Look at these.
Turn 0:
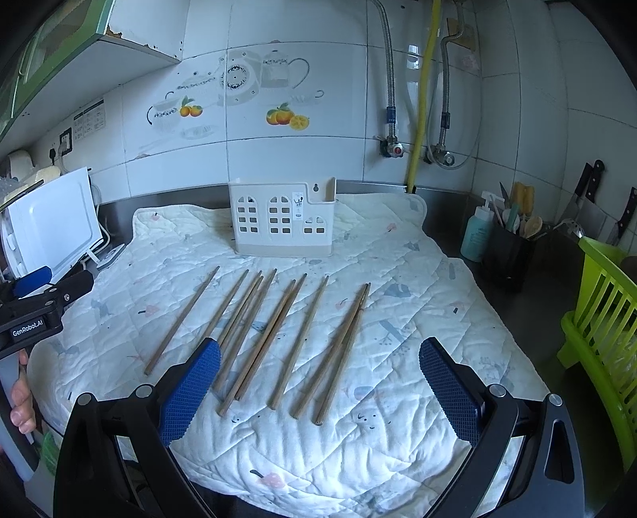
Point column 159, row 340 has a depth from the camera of 26 cm.
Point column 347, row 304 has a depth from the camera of 34 cm.
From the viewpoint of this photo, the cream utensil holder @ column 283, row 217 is 42 cm away.
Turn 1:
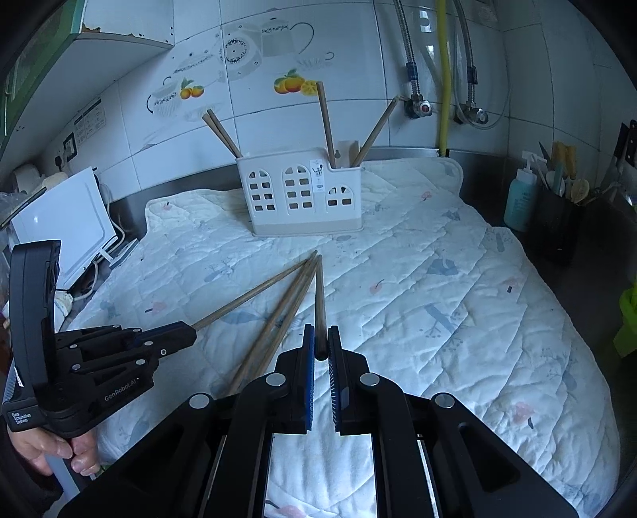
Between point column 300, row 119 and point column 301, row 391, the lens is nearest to point column 301, row 391.
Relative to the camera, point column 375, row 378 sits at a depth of 8 cm.
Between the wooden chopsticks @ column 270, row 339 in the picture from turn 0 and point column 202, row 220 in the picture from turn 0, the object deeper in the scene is point column 202, row 220 in the picture from turn 0.
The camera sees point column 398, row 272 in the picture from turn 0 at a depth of 41 cm.
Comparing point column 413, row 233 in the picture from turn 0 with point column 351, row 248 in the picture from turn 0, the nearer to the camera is point column 351, row 248 in the picture from turn 0.
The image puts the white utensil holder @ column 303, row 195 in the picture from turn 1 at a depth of 36 cm.
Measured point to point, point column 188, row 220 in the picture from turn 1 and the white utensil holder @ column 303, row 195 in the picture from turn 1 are 33 cm apart.
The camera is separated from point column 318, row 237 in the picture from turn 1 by 39 cm.
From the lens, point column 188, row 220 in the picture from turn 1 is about 53 cm away.
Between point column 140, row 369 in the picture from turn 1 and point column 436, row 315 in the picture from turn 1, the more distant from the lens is point column 436, row 315 in the picture from turn 1.
